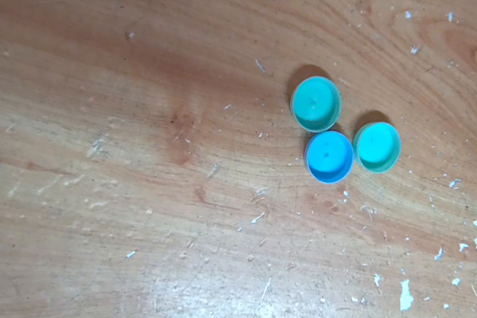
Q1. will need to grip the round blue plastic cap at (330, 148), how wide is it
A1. Just about 2.7 cm.

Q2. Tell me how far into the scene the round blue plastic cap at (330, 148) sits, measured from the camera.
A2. That's 18.3 cm.

